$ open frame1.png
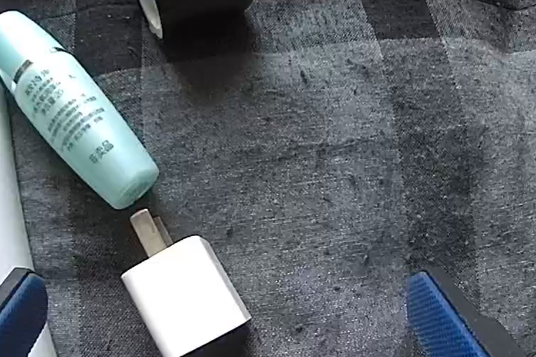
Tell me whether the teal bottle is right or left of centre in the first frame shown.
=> left
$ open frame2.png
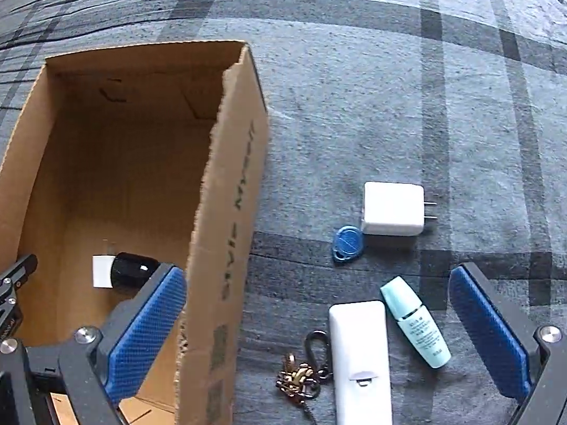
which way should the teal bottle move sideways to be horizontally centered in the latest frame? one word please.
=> left
